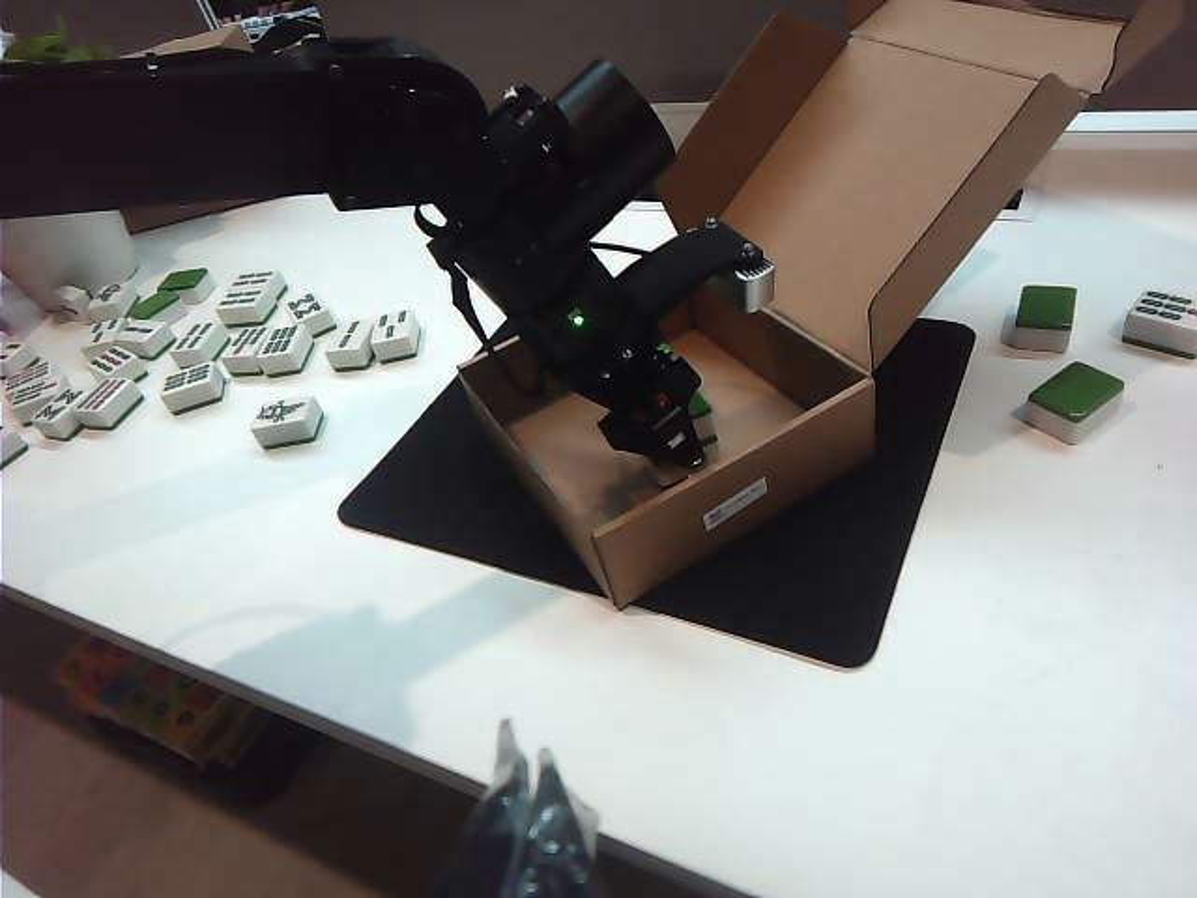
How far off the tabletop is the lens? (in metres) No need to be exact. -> It's 0.38 meters up.
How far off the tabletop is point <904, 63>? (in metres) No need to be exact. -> It's 0.15 meters up.
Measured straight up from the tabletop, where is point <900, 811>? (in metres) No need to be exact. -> It's 0.00 meters up.
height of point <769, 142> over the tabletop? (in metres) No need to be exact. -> It's 0.12 meters up.
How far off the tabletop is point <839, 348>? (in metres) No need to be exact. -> Its height is 0.06 meters.
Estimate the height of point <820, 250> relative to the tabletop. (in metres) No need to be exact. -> Its height is 0.08 meters.
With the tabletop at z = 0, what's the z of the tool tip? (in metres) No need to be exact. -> The tips are 0.29 meters up.
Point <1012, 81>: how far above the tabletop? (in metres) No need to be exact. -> It's 0.16 meters up.
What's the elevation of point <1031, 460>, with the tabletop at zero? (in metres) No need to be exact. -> Its height is 0.00 meters.
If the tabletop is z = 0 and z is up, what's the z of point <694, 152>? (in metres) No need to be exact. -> It's 0.13 meters up.
